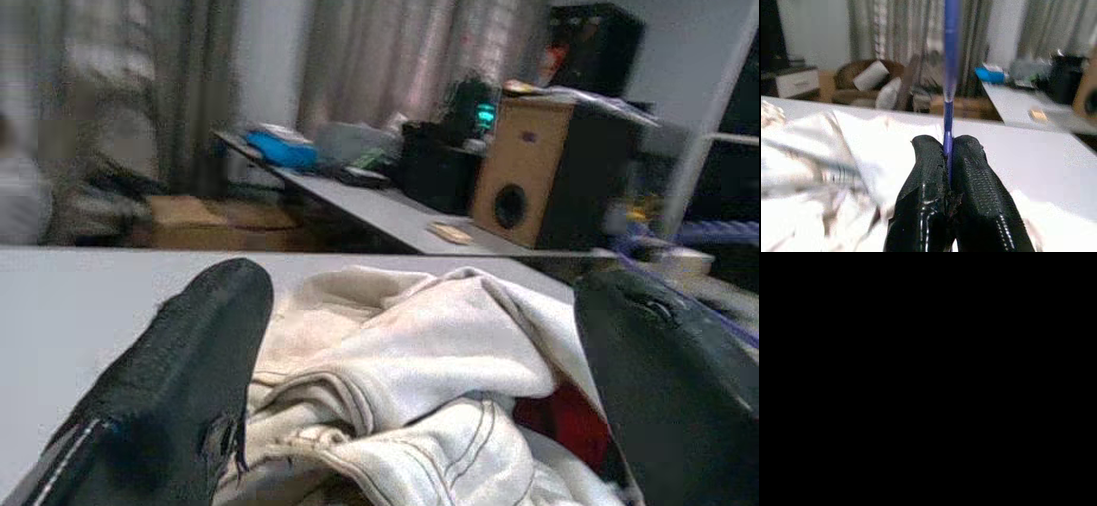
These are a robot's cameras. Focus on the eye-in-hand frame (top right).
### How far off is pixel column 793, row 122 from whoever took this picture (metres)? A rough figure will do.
0.31

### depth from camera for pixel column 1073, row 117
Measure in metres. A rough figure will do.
0.84

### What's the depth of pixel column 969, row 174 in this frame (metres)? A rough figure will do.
0.07

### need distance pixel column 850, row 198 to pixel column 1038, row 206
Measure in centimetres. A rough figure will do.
27

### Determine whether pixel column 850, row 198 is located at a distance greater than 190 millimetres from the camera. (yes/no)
Yes.

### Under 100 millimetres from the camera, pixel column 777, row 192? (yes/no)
No.

